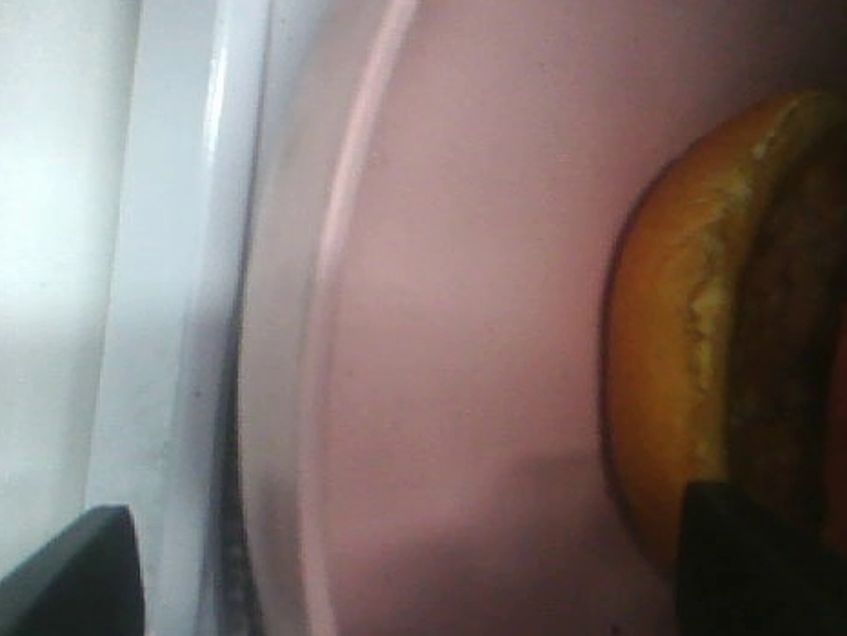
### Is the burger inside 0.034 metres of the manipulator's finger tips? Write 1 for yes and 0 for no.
0

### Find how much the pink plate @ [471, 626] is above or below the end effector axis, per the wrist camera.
down 0.034 metres

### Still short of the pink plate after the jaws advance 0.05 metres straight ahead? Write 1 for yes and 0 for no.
0

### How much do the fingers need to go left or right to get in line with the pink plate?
right 0.013 metres

